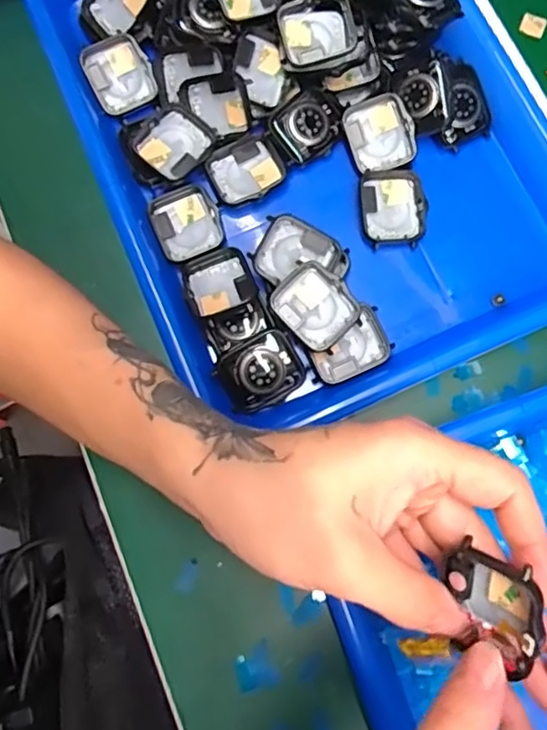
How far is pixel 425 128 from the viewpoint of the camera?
0.342 metres

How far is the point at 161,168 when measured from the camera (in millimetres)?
345

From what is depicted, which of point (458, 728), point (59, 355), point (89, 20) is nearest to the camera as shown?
point (458, 728)

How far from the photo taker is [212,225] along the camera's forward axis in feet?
1.144

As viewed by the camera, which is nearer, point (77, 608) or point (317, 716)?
point (317, 716)

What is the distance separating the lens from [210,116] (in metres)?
0.349

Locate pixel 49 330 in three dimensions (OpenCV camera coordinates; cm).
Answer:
(-10.1, -1.6, 27.1)

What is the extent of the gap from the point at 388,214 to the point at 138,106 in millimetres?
169

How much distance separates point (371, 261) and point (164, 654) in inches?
9.50

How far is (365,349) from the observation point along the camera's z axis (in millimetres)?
339

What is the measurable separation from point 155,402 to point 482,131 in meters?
0.257

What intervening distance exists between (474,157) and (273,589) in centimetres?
27.6

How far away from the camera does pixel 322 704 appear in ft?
1.052

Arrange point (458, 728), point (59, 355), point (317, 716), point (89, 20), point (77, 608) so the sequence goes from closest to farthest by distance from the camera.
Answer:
1. point (458, 728)
2. point (59, 355)
3. point (317, 716)
4. point (89, 20)
5. point (77, 608)

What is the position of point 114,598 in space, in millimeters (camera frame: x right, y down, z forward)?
(-112, 163, 441)

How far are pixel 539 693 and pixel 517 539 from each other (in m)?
0.064

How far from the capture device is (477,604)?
0.780 ft

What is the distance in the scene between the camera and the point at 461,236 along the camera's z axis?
35.0 cm

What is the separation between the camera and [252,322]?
0.333 meters

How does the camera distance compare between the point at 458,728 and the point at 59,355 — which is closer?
the point at 458,728

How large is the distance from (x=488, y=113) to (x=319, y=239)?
5.23 inches

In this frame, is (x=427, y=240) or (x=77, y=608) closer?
(x=427, y=240)

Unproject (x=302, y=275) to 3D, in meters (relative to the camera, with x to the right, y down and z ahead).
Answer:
(0.016, -0.050, 0.327)
